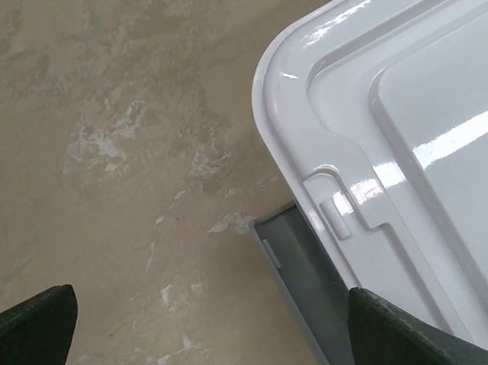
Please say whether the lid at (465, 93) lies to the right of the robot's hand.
Yes
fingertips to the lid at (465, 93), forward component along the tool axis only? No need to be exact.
About 0.06 m.
